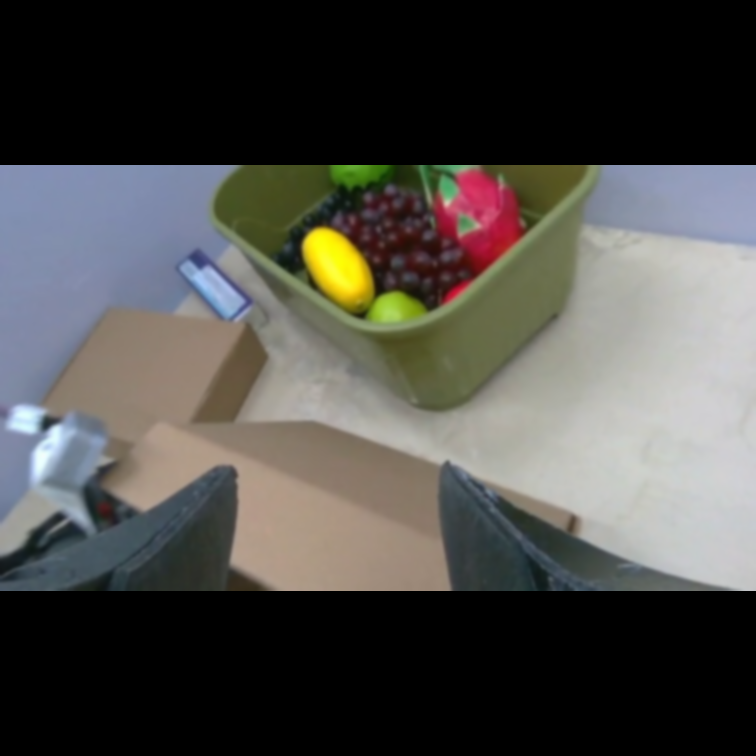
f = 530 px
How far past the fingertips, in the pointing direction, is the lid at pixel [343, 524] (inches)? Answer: 2.0
